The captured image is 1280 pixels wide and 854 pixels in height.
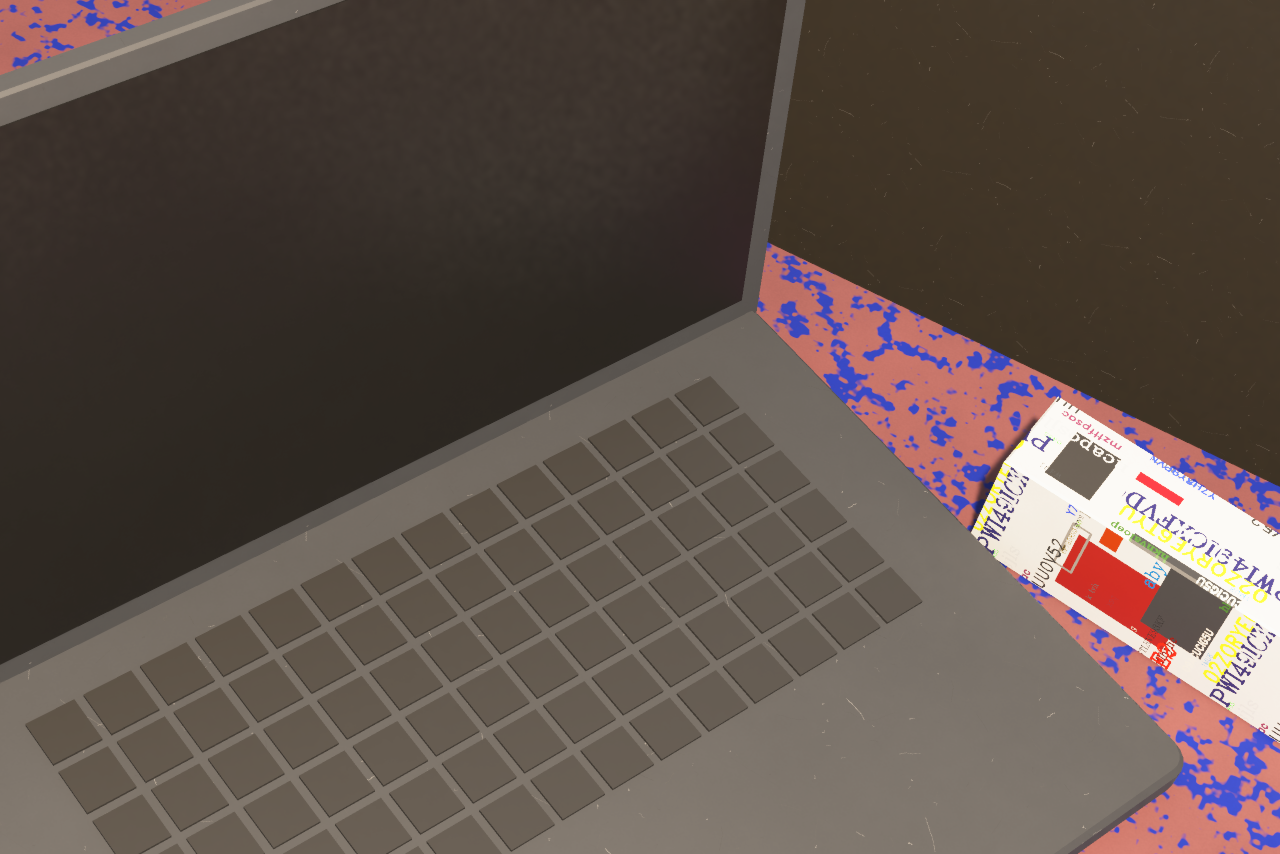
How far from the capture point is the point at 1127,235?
3.760 feet

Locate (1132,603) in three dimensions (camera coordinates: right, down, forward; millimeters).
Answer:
(162, 58, 778)

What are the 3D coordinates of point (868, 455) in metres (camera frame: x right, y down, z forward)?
(0.078, 0.010, 0.809)

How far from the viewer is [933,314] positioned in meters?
1.238

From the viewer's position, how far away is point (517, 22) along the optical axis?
0.669 meters

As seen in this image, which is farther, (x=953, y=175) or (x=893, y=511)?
(x=953, y=175)

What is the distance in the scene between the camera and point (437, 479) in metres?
0.771

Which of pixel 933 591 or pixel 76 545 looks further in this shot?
pixel 933 591

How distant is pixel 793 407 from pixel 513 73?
0.618 feet

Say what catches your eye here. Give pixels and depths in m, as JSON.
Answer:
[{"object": "laptop", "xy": [477, 468], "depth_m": 0.777}]

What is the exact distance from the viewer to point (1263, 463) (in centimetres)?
120.4

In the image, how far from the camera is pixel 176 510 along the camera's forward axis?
70.0 centimetres

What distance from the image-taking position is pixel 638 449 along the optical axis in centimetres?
79.2

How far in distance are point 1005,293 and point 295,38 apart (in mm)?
652

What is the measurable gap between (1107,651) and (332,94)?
32.7 cm

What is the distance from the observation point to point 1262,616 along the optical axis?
2.462 feet

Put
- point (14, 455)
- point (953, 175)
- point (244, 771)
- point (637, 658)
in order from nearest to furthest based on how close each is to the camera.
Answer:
point (14, 455) → point (244, 771) → point (637, 658) → point (953, 175)

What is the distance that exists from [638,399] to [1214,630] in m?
0.205
